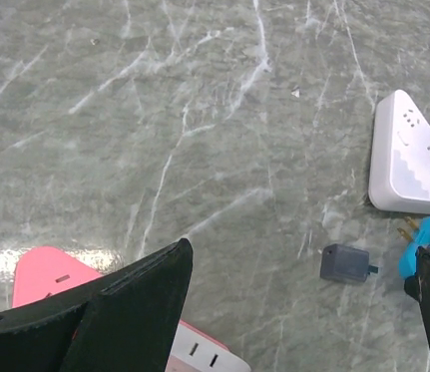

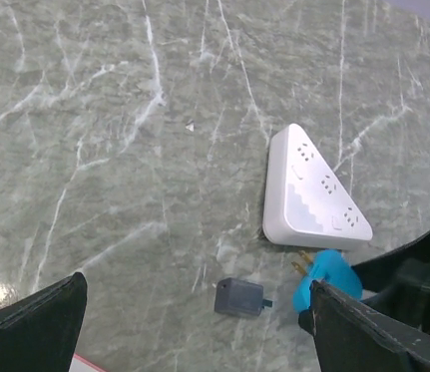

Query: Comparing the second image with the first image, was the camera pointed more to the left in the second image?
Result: no
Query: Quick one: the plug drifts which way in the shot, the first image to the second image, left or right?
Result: left
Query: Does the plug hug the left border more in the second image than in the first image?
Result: yes
